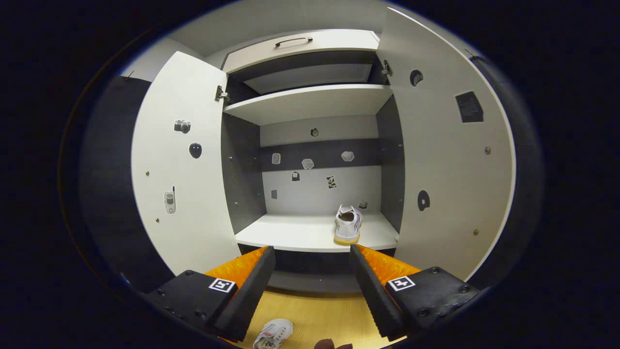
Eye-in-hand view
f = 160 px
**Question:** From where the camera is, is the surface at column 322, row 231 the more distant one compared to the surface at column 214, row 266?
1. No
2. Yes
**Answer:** 2

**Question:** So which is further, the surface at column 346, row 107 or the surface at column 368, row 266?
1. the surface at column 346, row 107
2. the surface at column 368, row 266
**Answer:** 1

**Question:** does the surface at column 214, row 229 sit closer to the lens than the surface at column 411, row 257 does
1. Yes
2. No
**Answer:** 2

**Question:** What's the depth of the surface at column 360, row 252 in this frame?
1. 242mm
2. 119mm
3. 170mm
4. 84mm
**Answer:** 2

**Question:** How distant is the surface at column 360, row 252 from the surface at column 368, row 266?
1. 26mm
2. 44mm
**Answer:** 1

